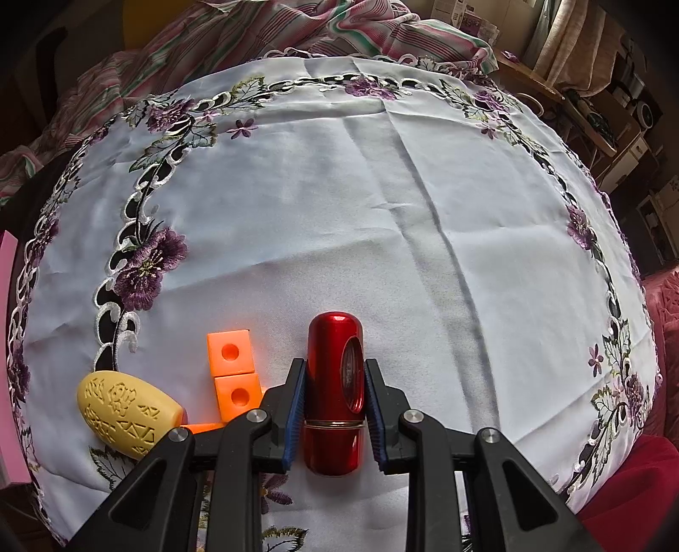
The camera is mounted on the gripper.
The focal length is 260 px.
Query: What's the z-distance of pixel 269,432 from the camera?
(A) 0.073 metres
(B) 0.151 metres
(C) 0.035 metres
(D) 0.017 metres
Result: A
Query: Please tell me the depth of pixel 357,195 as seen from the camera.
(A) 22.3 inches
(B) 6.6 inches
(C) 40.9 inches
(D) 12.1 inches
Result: B
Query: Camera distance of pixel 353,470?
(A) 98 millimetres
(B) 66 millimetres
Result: A
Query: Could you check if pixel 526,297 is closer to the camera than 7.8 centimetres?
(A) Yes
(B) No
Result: B
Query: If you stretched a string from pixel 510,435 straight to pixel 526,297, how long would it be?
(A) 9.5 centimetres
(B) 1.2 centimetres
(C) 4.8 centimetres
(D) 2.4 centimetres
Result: A
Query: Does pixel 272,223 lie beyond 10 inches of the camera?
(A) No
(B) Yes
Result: A
